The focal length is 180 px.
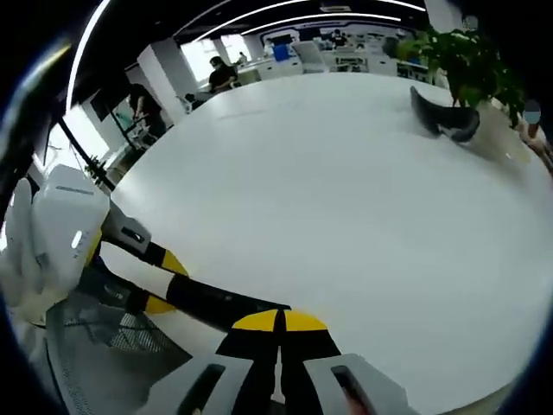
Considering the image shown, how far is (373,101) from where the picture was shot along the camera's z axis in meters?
0.362

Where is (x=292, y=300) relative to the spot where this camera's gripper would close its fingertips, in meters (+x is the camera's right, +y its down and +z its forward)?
(0.002, 0.016, 0.030)

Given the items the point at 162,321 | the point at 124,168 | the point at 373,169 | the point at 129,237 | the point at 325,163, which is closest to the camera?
the point at 129,237

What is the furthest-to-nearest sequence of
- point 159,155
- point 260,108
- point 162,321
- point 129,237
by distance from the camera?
1. point 159,155
2. point 260,108
3. point 162,321
4. point 129,237

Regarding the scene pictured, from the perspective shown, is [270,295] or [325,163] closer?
[270,295]

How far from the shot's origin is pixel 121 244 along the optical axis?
12.9 centimetres

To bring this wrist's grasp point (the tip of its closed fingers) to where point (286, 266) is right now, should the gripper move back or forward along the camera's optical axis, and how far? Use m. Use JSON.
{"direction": "forward", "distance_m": 0.052}

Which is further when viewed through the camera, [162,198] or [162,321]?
[162,198]

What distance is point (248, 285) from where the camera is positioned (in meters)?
0.178

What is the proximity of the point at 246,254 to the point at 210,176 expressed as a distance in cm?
19.3

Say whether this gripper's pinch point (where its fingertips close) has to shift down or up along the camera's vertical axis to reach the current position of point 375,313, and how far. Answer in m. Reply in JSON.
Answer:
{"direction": "down", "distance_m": 0.024}

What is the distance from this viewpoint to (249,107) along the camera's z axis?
0.530 metres

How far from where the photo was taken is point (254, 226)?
220mm

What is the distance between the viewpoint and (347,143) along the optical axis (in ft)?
0.888

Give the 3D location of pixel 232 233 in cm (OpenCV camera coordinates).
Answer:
(-5.7, 1.3, 22.4)

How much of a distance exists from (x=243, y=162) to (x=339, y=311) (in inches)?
10.98

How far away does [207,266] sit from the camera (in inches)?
8.05

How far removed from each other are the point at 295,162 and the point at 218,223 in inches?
5.78

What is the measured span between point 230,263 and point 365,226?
15.5cm

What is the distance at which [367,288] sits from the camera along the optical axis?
144 millimetres

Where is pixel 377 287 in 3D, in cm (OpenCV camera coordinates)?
(9.1, 5.9, 14.1)

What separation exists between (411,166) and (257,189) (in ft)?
0.772

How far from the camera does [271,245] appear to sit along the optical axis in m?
0.199

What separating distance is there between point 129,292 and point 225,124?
1.664ft

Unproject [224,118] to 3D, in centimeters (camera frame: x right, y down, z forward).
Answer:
(-18.1, -35.3, 52.8)

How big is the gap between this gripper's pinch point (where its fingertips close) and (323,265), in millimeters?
55

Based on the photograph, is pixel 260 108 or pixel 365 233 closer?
pixel 365 233
